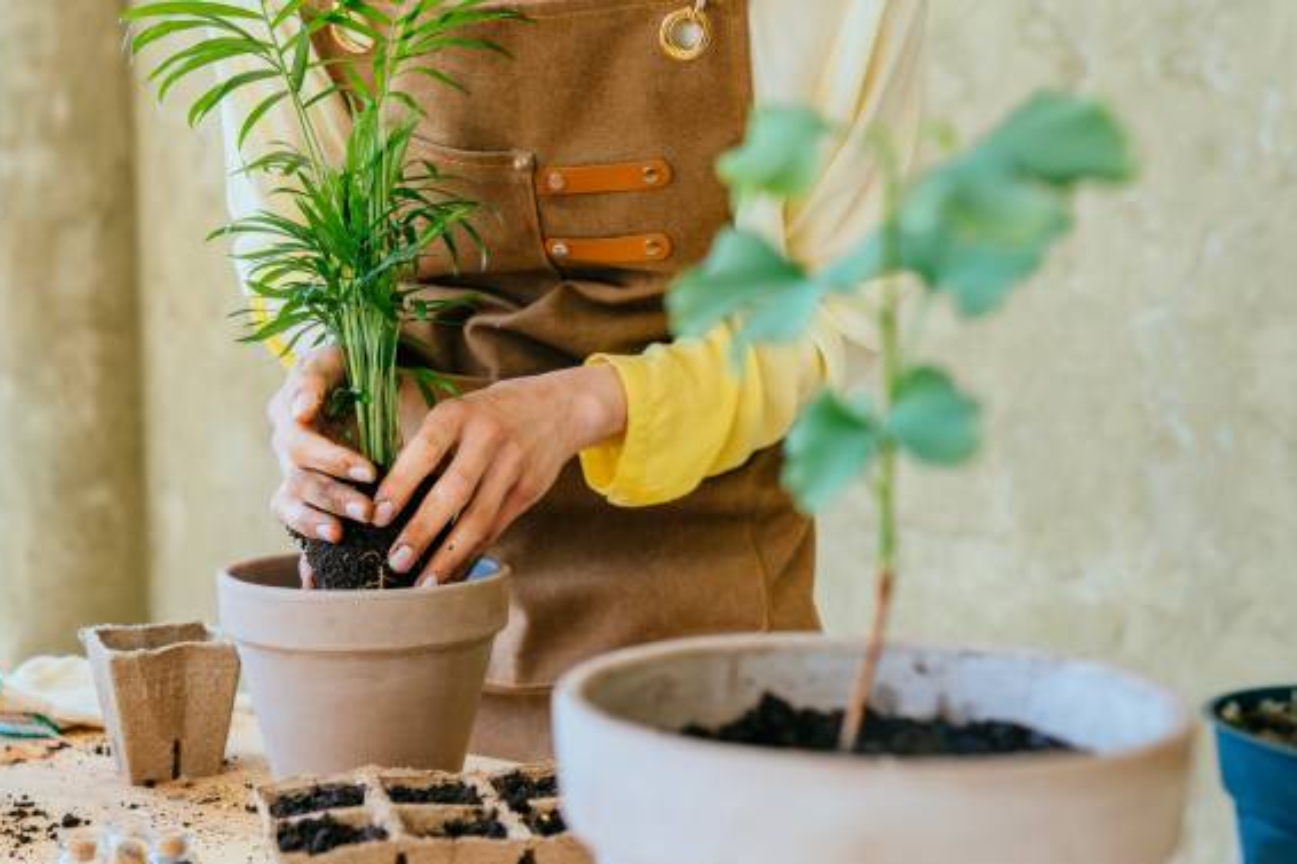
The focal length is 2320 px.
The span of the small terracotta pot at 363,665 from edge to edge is 11.9 centimeters.
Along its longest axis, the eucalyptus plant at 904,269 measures 20.6 centimeters.
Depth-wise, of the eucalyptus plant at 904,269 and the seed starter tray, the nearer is the eucalyptus plant.
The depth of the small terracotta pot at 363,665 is 112.6 centimeters.
